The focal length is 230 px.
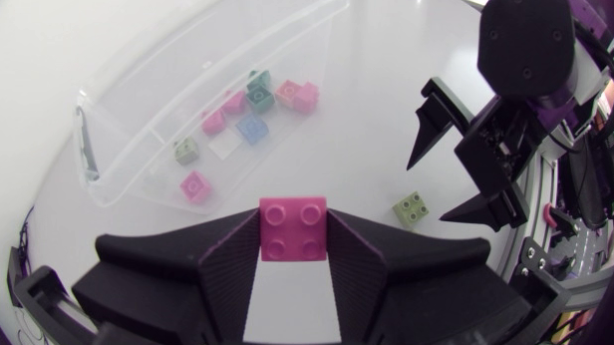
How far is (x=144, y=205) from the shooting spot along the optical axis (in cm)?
27.5

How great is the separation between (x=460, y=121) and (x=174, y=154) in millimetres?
234

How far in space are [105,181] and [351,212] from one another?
242 millimetres

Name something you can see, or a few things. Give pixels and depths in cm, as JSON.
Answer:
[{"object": "pink brick", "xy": [293, 228], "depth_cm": 9.4}]

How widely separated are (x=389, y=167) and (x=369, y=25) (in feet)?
1.111

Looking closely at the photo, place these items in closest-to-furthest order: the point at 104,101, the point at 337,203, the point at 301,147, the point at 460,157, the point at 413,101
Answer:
1. the point at 460,157
2. the point at 337,203
3. the point at 301,147
4. the point at 413,101
5. the point at 104,101

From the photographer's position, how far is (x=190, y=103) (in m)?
0.120

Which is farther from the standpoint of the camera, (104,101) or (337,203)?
(104,101)

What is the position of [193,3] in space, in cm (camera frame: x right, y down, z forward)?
(-32.9, -49.4, 46.5)

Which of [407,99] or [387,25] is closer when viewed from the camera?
[407,99]

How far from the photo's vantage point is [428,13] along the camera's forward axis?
438mm

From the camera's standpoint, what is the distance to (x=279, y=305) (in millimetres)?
223

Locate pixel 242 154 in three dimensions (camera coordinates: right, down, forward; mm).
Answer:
(-71, -20, 244)

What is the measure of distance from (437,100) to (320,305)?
0.780ft

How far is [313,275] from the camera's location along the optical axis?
235 millimetres

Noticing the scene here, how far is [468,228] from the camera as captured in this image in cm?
23.8

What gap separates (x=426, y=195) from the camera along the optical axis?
0.857 feet

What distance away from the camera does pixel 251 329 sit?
211 mm
